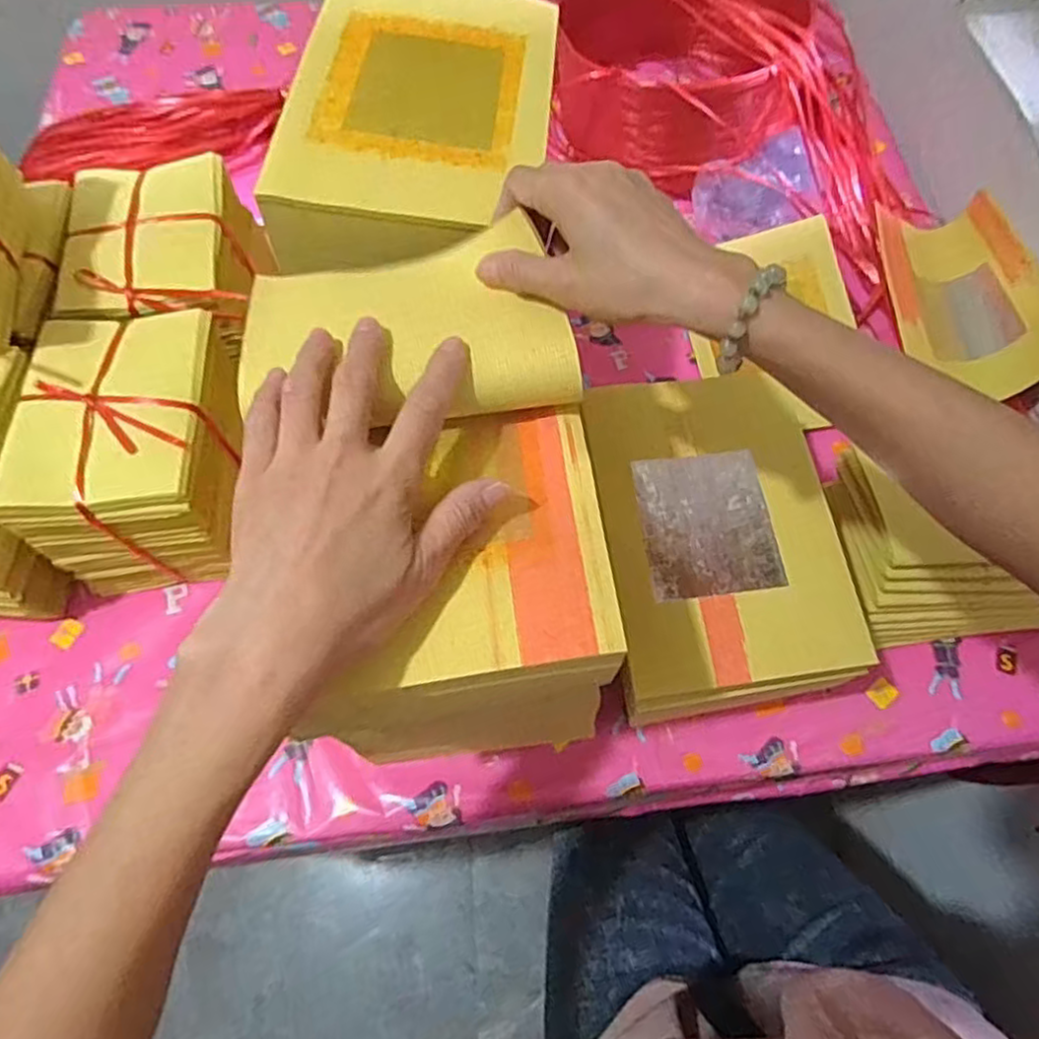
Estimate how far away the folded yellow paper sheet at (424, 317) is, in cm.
35.5
